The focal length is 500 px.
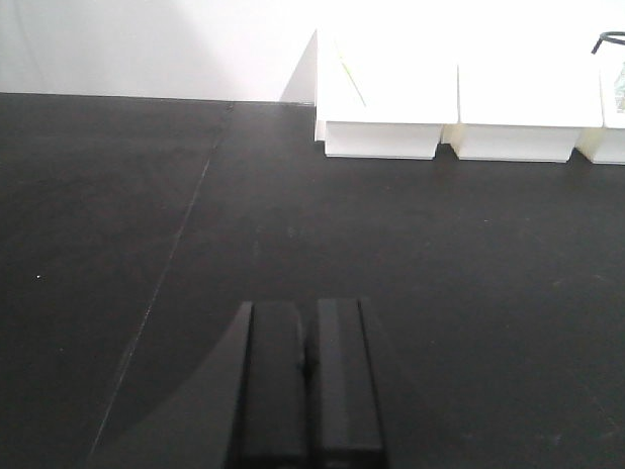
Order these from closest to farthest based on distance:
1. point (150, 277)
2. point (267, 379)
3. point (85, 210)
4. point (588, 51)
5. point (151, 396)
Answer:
point (267, 379) → point (151, 396) → point (150, 277) → point (85, 210) → point (588, 51)

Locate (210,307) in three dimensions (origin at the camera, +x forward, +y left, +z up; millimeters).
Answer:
(363, 73, -53)

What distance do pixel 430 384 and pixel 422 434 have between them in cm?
25.4

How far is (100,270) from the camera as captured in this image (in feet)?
1.296

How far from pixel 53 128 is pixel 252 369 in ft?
2.146

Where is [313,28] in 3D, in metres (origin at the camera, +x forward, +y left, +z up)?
(0.711, -0.001, 0.297)

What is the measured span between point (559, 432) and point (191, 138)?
0.500 m

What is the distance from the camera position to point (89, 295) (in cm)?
37.0

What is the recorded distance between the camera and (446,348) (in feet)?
1.115

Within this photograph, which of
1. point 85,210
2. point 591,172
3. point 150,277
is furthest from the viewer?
point 591,172

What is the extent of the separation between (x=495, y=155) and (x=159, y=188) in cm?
38.6

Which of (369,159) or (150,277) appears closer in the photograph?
(150,277)

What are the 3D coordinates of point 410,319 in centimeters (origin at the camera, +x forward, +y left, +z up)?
(36.1, -7.0, -6.1)

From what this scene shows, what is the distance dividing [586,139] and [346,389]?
2.072 feet

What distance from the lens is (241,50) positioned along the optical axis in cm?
72.6

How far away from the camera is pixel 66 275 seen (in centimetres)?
38.8

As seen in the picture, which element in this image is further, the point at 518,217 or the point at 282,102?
the point at 282,102

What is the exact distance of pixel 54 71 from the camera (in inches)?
29.03

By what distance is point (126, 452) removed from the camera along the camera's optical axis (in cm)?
6.5

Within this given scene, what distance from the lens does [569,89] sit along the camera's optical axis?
56.2cm

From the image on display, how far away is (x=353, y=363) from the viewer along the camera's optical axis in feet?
0.297

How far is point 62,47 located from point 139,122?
19.0cm
